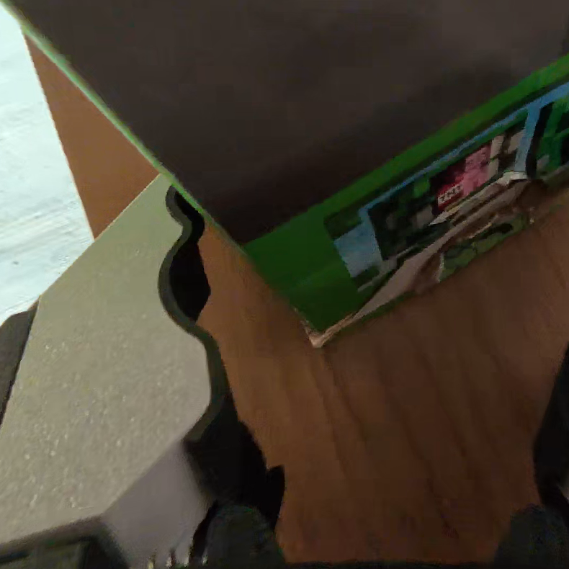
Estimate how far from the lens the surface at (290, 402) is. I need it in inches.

Roughly 6 in

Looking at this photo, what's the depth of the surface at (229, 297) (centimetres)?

Roughly 16 cm

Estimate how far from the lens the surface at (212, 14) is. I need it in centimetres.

Roughly 5 cm

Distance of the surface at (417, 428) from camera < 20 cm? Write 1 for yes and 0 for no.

1

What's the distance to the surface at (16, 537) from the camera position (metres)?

Roughly 0.07 m

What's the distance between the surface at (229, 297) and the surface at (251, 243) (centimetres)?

Roughly 7 cm

